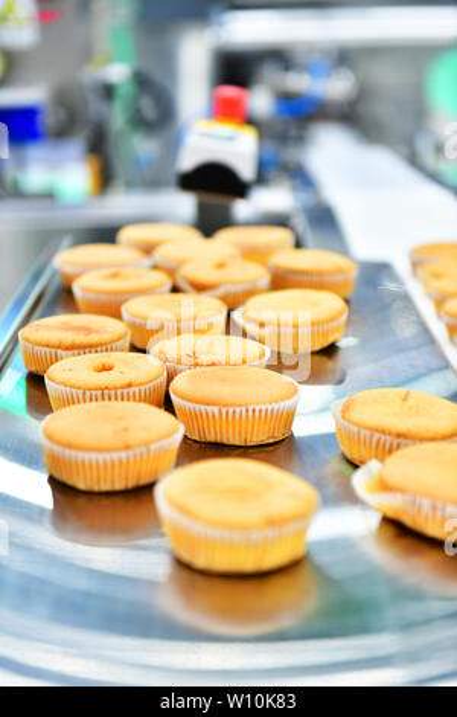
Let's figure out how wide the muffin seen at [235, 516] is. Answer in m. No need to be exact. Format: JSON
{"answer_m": 0.07}
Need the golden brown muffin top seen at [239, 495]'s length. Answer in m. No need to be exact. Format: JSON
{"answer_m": 0.07}
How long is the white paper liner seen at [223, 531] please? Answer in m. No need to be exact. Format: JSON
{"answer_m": 0.06}
